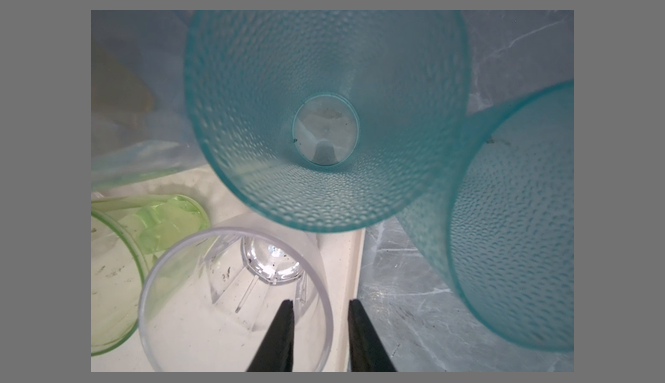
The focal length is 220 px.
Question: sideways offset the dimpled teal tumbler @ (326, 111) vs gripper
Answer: Right by 3 mm

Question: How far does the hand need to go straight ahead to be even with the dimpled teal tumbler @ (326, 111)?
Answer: 116 mm

